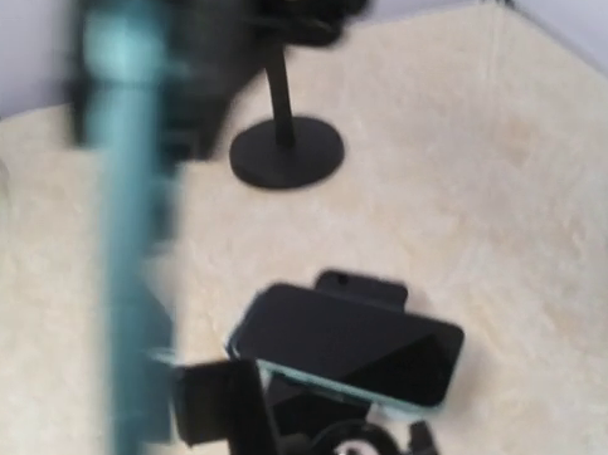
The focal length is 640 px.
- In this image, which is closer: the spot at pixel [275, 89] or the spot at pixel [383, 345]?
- the spot at pixel [383, 345]
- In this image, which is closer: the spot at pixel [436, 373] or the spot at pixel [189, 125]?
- the spot at pixel [189, 125]
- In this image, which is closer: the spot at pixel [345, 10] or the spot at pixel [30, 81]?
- the spot at pixel [345, 10]
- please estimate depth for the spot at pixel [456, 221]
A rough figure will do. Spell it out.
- twenty-one inches
